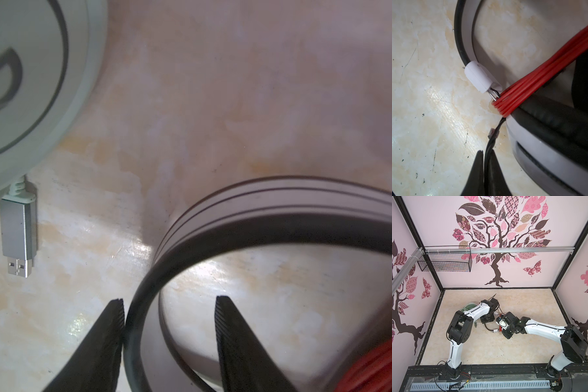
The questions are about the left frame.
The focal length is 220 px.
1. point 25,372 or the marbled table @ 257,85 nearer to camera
marbled table @ 257,85
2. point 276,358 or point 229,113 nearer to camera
point 229,113
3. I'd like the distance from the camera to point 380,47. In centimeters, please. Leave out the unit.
9.6
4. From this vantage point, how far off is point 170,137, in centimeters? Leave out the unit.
10.3
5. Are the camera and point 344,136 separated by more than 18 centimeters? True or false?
False
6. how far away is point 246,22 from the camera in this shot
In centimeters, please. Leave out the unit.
9.0
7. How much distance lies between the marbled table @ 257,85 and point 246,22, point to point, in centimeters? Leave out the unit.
2.4
